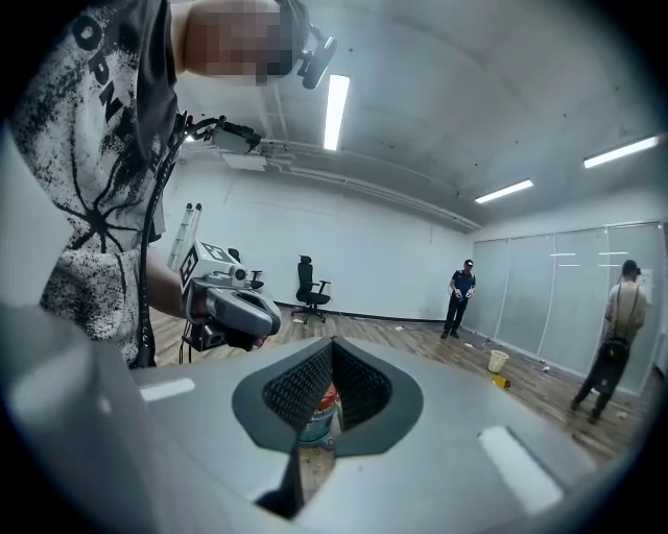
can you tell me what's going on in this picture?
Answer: it's a fisheye view past a gripper's dark textured jaws into a mostly bare room with a wood-look floor, where someone up close in a patterned shirt has a hand-held device and two other people stand further back near glass panels.
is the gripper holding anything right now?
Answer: it's hard to be sure, but something red and teal shows in the gap between the jaws, and it may just be sitting beyond them.
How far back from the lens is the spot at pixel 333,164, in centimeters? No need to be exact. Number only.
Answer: 329
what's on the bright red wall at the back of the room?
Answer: the back wall isn't red, it's a plain pale white or grey.
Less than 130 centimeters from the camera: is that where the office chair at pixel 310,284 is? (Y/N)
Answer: N
